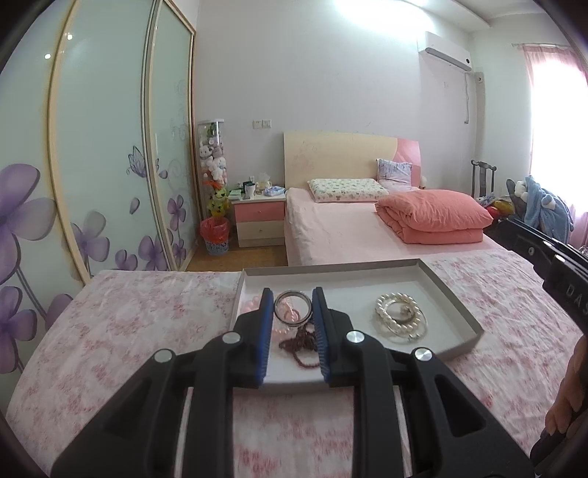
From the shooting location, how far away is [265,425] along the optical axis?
0.163 metres

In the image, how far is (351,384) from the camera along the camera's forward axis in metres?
0.064

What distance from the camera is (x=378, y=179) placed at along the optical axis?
2066 mm

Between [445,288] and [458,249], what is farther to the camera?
[458,249]

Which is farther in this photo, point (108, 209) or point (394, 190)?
point (394, 190)

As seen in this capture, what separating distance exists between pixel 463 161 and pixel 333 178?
190.2cm

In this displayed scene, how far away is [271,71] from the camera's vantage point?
170.8 cm

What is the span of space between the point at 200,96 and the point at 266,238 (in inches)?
61.11

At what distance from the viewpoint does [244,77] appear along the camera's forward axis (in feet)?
5.614

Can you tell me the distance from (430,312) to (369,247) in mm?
874

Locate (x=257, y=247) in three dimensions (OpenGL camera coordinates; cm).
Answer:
(-32.1, -7.1, -204.9)

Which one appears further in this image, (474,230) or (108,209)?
(474,230)

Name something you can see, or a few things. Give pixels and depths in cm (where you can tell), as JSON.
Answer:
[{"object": "dark red bead strand", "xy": [299, 348]}, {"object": "thin silver bangle", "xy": [411, 333]}, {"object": "clear bangle", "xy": [293, 305]}, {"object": "pink bead bracelet", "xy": [249, 307]}, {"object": "pink bed", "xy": [341, 231], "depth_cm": 130.6}, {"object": "pearl bracelet", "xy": [401, 312]}]

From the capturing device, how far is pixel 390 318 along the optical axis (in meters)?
0.273

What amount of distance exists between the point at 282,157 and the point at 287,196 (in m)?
0.439

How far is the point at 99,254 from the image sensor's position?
740mm

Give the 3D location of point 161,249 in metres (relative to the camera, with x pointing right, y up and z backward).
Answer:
(-0.917, -0.064, -1.382)

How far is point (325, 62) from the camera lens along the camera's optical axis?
1696mm
